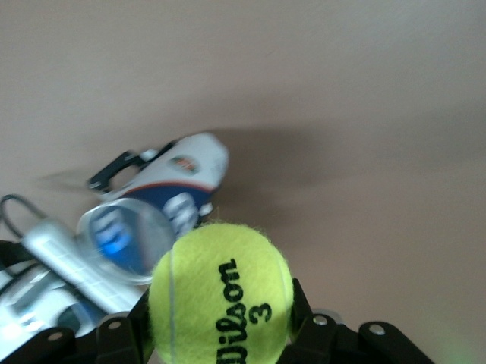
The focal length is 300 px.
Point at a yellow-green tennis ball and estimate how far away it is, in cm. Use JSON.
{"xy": [222, 292], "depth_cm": 11.9}
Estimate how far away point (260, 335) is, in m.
0.12
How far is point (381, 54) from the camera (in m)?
0.32
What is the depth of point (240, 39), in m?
0.34
